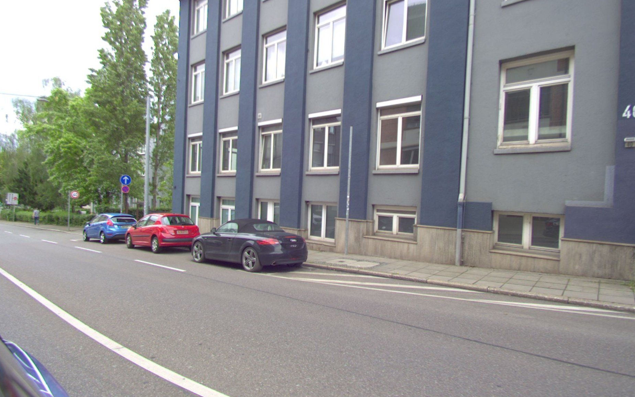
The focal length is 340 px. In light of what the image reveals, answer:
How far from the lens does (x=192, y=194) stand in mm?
18469

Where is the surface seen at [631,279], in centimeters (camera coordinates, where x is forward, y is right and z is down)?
(722, 644, 161)

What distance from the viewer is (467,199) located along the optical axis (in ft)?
30.9

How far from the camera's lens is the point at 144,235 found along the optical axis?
42.5ft

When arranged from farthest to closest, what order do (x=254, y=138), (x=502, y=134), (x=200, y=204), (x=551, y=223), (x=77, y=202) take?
(x=77, y=202)
(x=200, y=204)
(x=254, y=138)
(x=502, y=134)
(x=551, y=223)

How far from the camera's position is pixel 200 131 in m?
18.1

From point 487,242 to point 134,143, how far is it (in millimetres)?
26475

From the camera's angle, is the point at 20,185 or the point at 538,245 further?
the point at 20,185

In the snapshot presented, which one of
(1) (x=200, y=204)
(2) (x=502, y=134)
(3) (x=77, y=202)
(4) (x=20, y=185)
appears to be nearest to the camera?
(2) (x=502, y=134)

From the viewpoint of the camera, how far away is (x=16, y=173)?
191 ft

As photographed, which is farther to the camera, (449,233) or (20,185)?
(20,185)

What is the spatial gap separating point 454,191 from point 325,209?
4.87 m

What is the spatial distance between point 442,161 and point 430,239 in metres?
2.17

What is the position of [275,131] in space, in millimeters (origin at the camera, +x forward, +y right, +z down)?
(14624, -1808, -2764)

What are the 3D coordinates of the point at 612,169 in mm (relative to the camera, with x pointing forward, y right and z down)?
(7579, 6340, -607)

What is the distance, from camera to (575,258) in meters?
7.79

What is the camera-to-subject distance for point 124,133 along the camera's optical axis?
26.5m

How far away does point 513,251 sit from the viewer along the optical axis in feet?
29.1

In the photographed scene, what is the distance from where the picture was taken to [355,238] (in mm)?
11493

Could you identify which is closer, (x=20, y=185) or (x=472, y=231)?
(x=472, y=231)

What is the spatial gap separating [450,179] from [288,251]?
4828mm

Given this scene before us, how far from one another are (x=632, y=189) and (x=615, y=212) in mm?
522

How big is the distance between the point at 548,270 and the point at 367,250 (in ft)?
15.9
